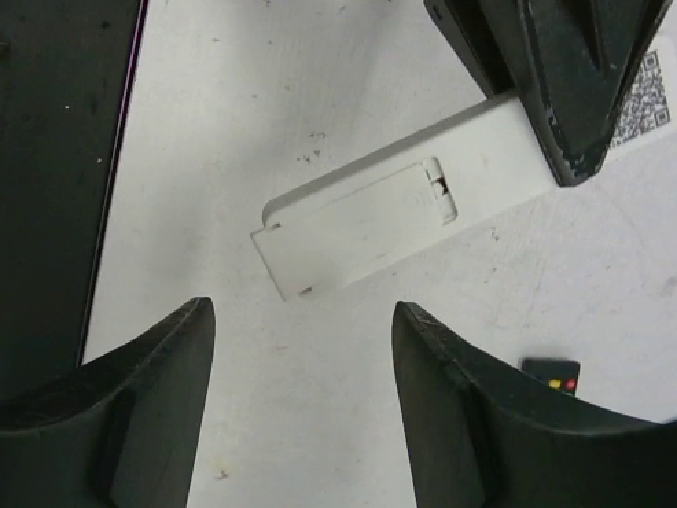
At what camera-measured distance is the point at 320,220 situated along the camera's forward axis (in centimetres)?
20.1

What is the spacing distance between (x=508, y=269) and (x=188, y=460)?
1.092 ft

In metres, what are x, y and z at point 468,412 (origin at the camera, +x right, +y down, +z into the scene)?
(0.019, 0.024, 0.081)

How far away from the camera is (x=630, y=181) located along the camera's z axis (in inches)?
16.57

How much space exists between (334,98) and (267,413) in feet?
0.722

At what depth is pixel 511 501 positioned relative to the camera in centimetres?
6.7

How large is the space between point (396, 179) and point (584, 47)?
72mm

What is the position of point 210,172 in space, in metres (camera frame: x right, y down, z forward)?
(-0.080, -0.051, 0.334)

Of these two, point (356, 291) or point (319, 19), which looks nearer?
point (319, 19)

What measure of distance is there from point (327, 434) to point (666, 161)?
1.091ft

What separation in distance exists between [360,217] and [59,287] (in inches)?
8.57

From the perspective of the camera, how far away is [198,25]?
12.36 inches

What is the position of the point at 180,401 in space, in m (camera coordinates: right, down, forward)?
(-0.032, 0.030, 0.110)

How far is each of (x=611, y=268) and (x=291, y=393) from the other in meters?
0.268

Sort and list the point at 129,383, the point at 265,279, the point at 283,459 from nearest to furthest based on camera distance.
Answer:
1. the point at 129,383
2. the point at 265,279
3. the point at 283,459

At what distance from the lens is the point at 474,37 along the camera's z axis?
19.8cm

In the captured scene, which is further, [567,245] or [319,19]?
[567,245]

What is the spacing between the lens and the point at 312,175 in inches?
13.85

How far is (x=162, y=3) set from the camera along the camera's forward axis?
1.005 ft

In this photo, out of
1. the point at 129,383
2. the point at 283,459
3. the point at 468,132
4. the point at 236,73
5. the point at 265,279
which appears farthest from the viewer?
the point at 283,459

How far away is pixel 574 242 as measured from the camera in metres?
0.419

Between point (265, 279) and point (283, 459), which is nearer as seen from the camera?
point (265, 279)

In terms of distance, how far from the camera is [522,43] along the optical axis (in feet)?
0.549
